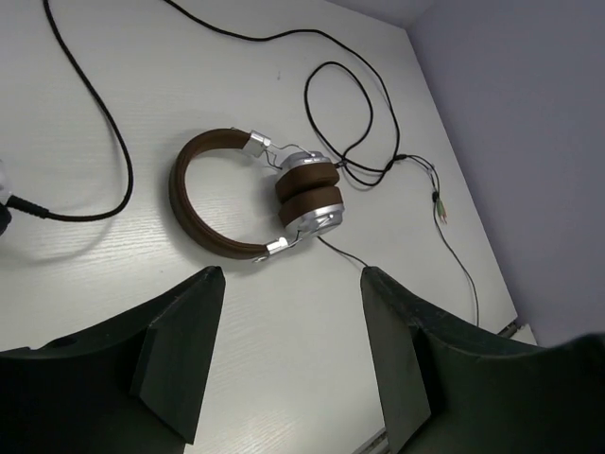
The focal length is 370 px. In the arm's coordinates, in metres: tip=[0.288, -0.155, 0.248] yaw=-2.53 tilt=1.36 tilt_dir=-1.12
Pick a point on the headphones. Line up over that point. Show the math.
Headphones: pixel (312, 210)
Spot straight below the gripper: (140, 341)
Error right in the image ≈ 0.145 m
Error up in the image ≈ 0.145 m
Image right, in the arm's axes = (cos(yaw), sin(yaw)) = (cos(-2.53), sin(-2.53)) = (-0.819, -0.574)
Image up, in the arm's axes = (-sin(yaw), cos(yaw)) = (0.574, -0.819)
Move = error right × image right + error up × image up = 0.145 × (-0.819, -0.574) + 0.145 × (0.574, -0.819) = (-0.036, -0.202) m
Target = tip + move = (0.288, -0.155) + (-0.036, -0.202) = (0.252, -0.357) m
Length of the move = √((-0.036)² + (-0.202)²) = 0.205 m
Lined up before the move (within 0.02 m)? 0.205 ≥ 0.02, so no
